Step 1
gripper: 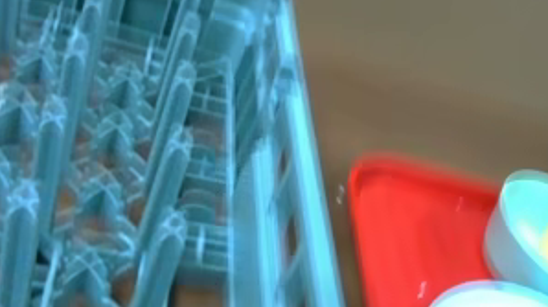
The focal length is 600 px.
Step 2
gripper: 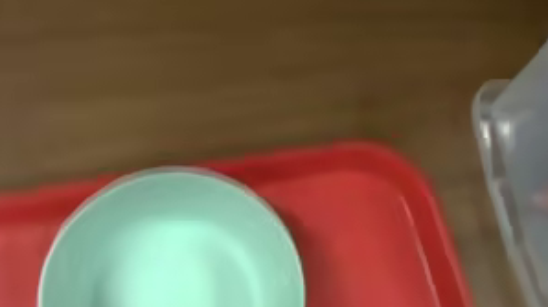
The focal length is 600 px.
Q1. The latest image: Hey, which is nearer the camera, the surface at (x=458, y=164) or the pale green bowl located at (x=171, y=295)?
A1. the pale green bowl located at (x=171, y=295)

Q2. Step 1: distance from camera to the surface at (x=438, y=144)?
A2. 53.6 cm

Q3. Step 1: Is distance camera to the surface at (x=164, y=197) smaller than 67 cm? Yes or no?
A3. yes

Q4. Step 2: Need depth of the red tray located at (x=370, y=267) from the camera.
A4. 35.2 cm

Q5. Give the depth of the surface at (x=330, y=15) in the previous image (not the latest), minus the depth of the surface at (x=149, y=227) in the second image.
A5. 27.3 cm

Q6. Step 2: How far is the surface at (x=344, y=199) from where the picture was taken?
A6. 36.6 cm

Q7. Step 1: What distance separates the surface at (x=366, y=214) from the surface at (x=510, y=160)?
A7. 21.9 cm

